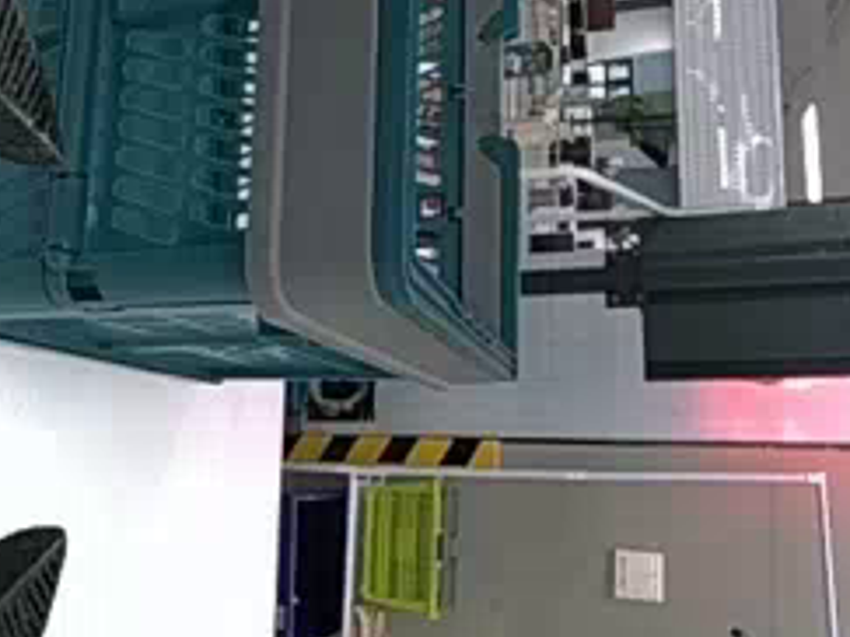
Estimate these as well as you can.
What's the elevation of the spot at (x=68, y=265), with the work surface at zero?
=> Its height is 0.109 metres.
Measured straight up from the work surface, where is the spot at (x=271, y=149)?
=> Its height is 0.198 metres.
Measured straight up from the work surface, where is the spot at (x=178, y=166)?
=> Its height is 0.150 metres.
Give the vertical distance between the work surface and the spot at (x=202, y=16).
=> Its height is 0.159 metres.
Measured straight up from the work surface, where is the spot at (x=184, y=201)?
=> It's 0.154 metres up.
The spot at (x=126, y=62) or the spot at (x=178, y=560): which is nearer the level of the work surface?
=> It's the spot at (x=178, y=560).
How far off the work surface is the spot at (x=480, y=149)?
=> It's 0.224 metres up.
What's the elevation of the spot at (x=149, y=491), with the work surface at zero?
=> It's 0.000 metres up.
